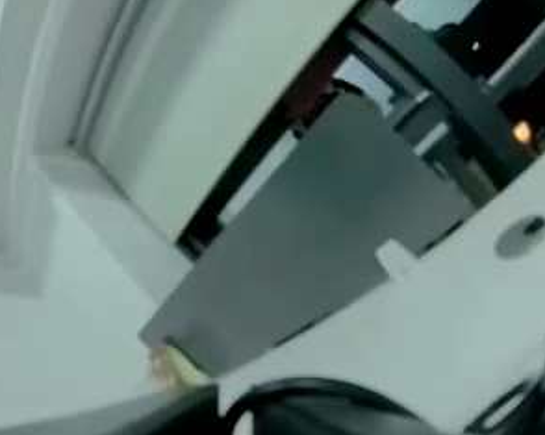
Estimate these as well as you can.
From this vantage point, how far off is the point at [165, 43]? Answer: Roughly 75.0 cm.
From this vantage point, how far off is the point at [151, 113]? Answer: Roughly 83.8 cm.
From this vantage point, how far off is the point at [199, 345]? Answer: Roughly 62.8 cm.
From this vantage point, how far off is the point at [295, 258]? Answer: Roughly 46.7 cm.
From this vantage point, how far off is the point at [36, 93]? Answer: Roughly 73.0 cm.
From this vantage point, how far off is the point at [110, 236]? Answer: Roughly 83.5 cm.
